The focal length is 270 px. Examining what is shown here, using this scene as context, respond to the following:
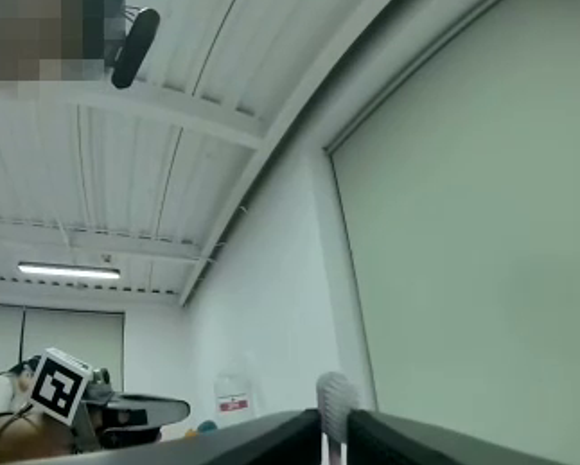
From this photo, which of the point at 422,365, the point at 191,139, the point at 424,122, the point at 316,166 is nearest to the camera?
the point at 422,365

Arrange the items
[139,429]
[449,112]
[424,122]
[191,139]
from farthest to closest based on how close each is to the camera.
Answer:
[191,139]
[424,122]
[449,112]
[139,429]

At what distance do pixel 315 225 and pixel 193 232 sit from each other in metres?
1.980

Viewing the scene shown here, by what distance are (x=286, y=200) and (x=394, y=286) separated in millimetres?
925

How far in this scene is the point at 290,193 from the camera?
1.724 metres

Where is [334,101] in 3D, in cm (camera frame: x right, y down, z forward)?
(23.6, -74.5, 147.4)

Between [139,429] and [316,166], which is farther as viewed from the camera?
[316,166]

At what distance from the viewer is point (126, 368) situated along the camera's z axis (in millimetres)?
3538

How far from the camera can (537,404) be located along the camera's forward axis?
47.6 centimetres

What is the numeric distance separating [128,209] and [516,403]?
3070 millimetres

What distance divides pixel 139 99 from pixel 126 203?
4.217ft

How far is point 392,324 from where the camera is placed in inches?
40.64

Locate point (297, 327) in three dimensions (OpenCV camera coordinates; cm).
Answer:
(3.1, 50.0, 137.2)

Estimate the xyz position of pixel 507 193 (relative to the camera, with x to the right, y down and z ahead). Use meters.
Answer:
(0.704, -0.155, 0.730)

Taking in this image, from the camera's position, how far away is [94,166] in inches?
78.78

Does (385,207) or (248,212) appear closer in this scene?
(385,207)

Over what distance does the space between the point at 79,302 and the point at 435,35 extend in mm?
5213

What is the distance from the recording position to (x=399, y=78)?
1.274 m

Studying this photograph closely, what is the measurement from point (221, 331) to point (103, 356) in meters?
2.638

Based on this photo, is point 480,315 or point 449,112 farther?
point 449,112

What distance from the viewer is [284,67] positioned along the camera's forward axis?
1.567m

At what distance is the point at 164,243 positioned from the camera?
9.957 ft

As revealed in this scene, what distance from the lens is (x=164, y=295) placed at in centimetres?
432.4
